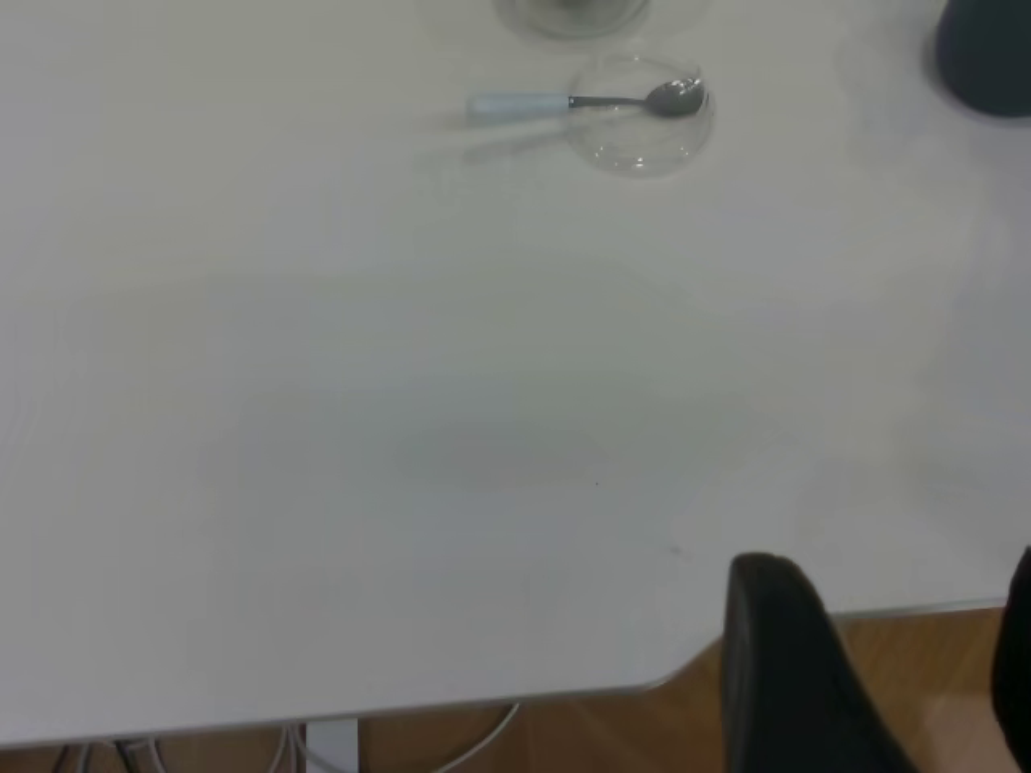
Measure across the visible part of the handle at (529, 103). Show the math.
Physical span ≈ 6.1 cm
Edge pixels: (467, 110), (569, 100)
Span in the image = √((569 - 467)² + (110 - 100)²) = 102 px
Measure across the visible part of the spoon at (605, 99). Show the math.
Physical span ≈ 14.0 cm
Edge pixels: (467, 104), (704, 97)
Span in the image = √((704 - 467)² + (104 - 97)²) = 237 px
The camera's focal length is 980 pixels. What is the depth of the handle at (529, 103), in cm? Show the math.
Distance = focal length × physical span / span in the image = 980 × 6.1 / 102 = 58.6 cm
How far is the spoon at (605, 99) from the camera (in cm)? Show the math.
Distance = focal length × physical span / span in the image = 980 × 14.0 / 237 = 57.9 cm
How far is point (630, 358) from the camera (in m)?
0.518
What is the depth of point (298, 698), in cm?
44.6
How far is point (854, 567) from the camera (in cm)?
47.2
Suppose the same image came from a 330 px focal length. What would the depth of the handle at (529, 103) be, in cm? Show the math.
Distance = focal length × physical span / span in the image = 330 × 6.1 / 102 = 19.7 cm
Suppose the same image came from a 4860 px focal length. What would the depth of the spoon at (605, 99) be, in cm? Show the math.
Distance = focal length × physical span / span in the image = 4860 × 14.0 / 237 = 287.1 cm
